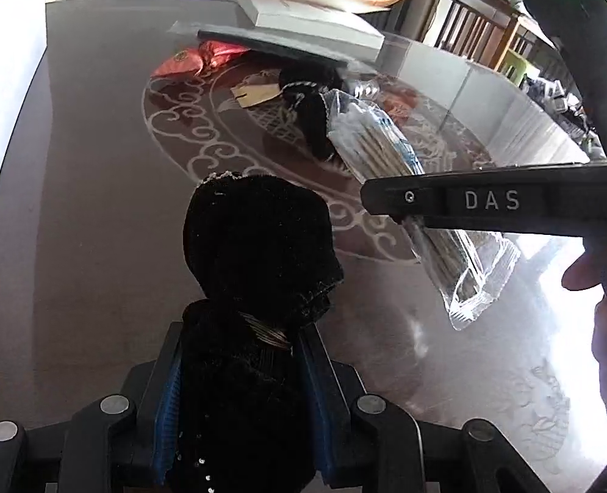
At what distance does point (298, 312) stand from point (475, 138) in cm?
39.7

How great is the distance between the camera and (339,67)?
14.12 inches

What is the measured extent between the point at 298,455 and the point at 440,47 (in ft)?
9.19

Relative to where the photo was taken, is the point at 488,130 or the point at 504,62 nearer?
the point at 488,130

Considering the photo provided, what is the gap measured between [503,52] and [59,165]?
237.2 cm

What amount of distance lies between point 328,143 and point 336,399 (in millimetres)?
210

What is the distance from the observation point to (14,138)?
196mm

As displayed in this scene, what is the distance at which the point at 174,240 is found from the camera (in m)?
0.19

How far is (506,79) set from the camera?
2.550 feet

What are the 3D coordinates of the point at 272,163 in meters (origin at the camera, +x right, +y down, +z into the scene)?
(-0.021, -0.057, 0.253)

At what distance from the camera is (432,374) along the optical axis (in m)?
0.18

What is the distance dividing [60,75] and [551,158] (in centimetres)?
65.7

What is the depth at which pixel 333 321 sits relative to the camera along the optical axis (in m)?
0.19

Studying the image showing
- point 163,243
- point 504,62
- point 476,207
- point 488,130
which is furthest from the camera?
point 504,62

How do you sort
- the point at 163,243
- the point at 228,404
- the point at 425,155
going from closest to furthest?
the point at 228,404 < the point at 163,243 < the point at 425,155

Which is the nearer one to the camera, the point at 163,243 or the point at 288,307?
the point at 288,307

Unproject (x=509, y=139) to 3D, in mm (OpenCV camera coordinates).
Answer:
(298, -146, 464)

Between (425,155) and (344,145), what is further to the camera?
(425,155)

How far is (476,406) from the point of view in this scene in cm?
17.9

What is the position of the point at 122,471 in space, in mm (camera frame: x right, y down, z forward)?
(-33, 45, 58)

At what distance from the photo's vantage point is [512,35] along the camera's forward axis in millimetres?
1700

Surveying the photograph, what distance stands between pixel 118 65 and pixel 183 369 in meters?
0.31

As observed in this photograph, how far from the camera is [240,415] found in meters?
0.09
